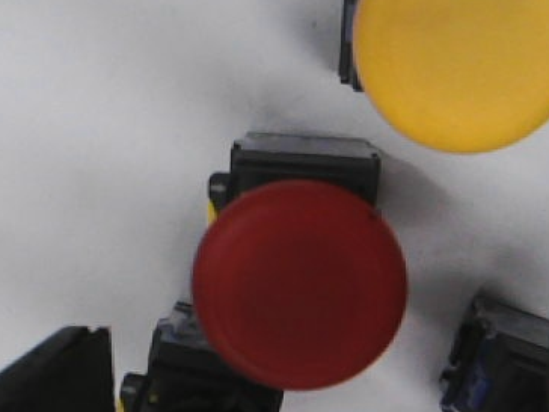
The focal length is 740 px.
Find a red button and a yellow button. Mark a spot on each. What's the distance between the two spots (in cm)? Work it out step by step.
Red button: at (300, 267), depth ~ 12.9 cm
Yellow button: at (471, 29), depth ~ 11.9 cm
Gap across the image ~ 4.8 cm
Depth gap = 12.9 - 11.9 = 1.0 cm
Distance = sqrt(gap across the image**2 + depth gap**2) = sqrt(4.8**2 + 1.0**2) = 4.9 cm
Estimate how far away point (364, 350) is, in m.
0.133
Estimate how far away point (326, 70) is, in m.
0.195
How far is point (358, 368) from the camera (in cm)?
13.4
